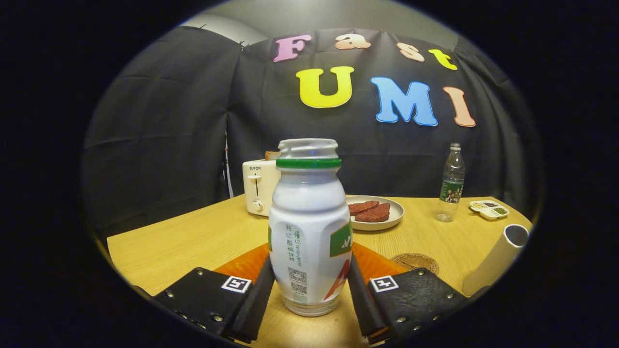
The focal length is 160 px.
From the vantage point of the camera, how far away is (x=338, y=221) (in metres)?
0.084

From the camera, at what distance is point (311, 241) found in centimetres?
7.9

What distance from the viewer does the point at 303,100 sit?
2.193ft

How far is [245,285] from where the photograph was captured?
6.0 cm

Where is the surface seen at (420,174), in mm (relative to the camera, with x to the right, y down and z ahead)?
(492, -30, 625)

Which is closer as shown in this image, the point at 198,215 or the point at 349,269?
the point at 349,269

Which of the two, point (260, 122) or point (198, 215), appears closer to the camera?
point (198, 215)

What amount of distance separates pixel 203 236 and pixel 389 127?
77.9 cm

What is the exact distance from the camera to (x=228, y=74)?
2.108 feet

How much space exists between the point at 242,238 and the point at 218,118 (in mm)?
781

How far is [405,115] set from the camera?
1.961 feet

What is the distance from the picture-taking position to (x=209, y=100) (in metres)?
0.601

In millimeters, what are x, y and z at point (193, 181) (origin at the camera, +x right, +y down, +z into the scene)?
(-589, 9, 607)

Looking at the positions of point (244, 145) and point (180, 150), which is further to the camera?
point (244, 145)

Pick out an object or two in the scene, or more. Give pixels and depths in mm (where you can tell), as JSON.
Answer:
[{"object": "white toaster", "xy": [258, 185], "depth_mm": 330}, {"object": "white juice bottle", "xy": [310, 227], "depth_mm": 79}, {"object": "small divided tray", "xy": [489, 210]}, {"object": "tall white cup", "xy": [498, 261]}, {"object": "orange mat", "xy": [242, 264], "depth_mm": 90}, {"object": "round brown coaster", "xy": [415, 262], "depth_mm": 149}]

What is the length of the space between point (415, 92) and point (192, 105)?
44.26 inches

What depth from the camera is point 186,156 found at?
0.562m

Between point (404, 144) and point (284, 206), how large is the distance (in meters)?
0.711
